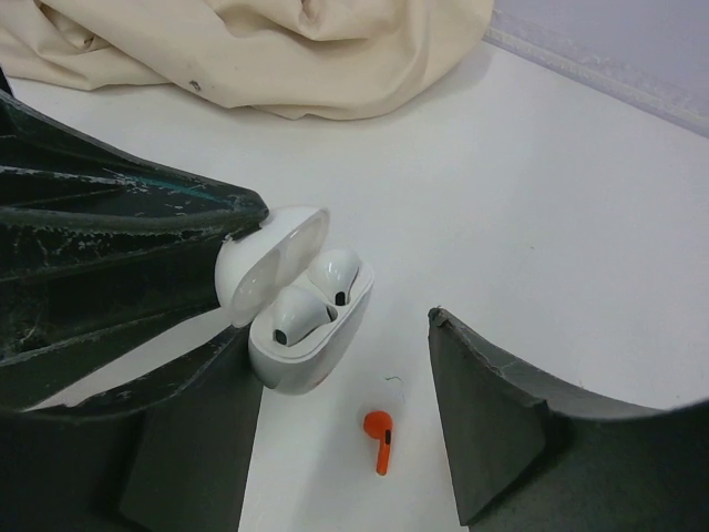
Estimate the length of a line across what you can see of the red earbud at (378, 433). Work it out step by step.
Real size: about 3.3 cm
Edge pixels: (378, 410), (378, 473)
Size in pixels = 473 - 410 = 63 px
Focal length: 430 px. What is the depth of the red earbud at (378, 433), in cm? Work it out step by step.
Distance = focal length * real size / size in pixels = 430 * 3.3 / 63 = 22.5 cm
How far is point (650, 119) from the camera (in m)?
0.443
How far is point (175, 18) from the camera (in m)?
0.332
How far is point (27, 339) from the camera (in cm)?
10.3
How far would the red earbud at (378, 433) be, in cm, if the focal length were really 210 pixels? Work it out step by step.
Distance = focal length * real size / size in pixels = 210 * 3.3 / 63 = 11.0 cm
